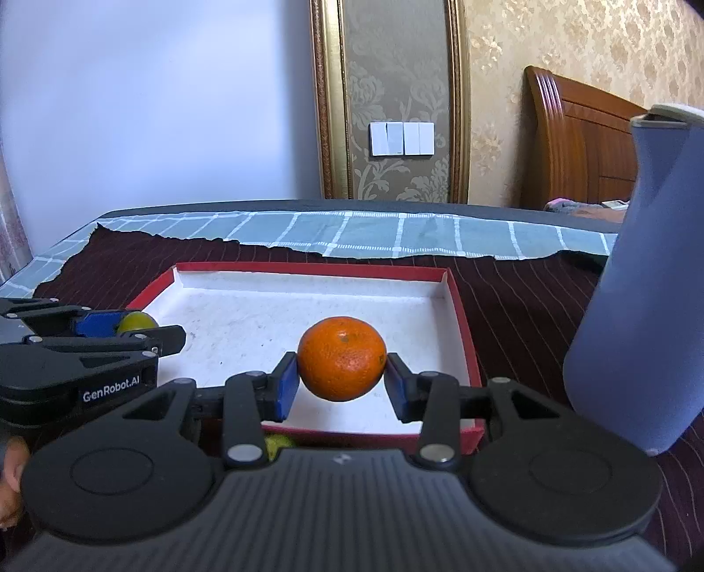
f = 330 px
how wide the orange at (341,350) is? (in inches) 1.5 in
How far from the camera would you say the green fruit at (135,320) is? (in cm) 17.9 cm
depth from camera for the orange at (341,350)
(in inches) 5.1 in
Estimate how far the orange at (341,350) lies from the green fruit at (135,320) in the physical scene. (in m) 0.140 m
